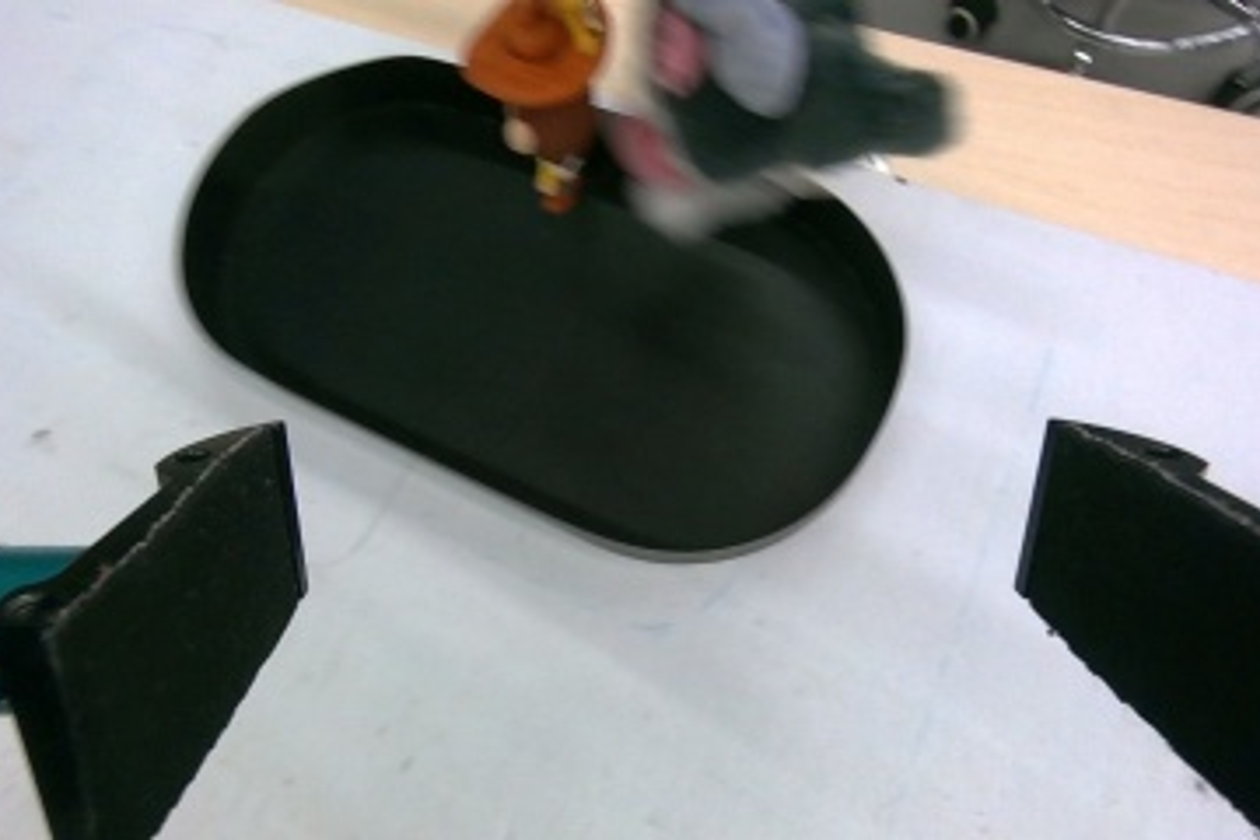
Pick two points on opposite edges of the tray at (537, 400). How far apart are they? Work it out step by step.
Physical span ~ 29.8 cm
Edge pixels: (200, 185), (880, 426)
Span in the image = sqrt((880 - 200)**2 + (426 - 185)**2) = 721 px
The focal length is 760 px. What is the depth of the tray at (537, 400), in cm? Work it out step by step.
Depth = focal length * physical span / span in the image = 760 * 29.8 / 721 = 31.4 cm
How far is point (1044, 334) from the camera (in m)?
0.273
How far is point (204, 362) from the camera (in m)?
0.330
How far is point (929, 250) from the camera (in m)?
0.291
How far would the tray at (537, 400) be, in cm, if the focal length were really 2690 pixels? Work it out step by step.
Depth = focal length * physical span / span in the image = 2690 * 29.8 / 721 = 111.2 cm
